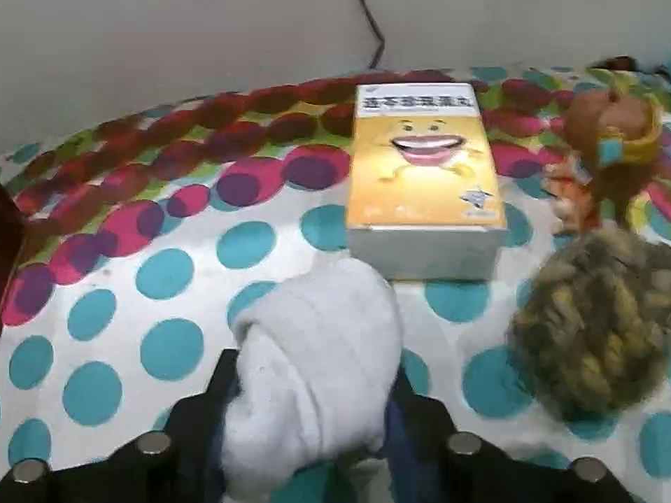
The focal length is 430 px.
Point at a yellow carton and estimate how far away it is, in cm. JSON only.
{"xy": [426, 203], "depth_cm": 13.1}
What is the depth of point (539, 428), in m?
0.11
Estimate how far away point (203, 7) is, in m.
0.21
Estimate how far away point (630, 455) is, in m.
0.10
